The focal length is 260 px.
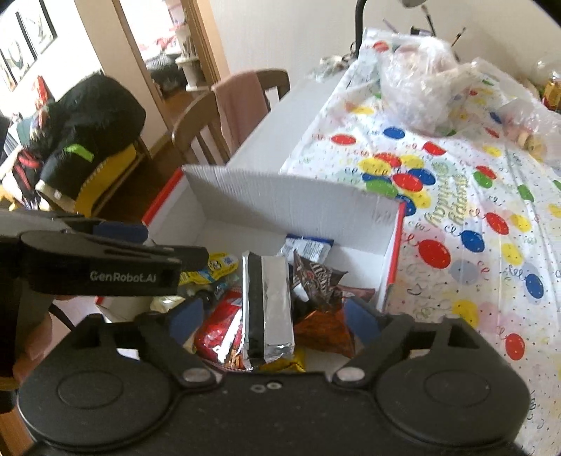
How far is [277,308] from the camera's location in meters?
0.24

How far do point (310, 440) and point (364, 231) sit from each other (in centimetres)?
28.5

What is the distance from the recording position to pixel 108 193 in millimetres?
1529

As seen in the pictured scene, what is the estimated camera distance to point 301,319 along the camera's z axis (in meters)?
0.25

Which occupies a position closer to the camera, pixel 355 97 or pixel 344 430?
pixel 344 430

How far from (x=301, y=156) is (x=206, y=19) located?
2.51 m

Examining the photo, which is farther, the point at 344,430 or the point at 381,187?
the point at 381,187

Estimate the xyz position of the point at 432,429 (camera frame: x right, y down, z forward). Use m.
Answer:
(0.031, 0.038, 0.034)

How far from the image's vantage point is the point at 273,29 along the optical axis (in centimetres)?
80.1

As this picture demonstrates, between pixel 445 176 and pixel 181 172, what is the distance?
1.414 ft

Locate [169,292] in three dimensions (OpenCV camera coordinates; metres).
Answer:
(-0.058, 0.029, 0.134)

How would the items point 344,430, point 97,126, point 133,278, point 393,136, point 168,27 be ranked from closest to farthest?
point 344,430, point 133,278, point 393,136, point 97,126, point 168,27

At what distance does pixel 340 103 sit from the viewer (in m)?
0.52

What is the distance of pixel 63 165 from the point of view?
3.601 ft

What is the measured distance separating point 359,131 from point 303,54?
64.3cm

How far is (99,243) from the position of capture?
4.65 inches

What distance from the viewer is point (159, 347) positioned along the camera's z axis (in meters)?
0.07

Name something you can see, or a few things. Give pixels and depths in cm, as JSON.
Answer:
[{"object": "orange-brown bag", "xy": [324, 326], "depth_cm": 23.8}, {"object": "red packet", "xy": [219, 330], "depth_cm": 26.6}, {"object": "silver bar", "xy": [268, 305], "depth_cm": 24.4}]
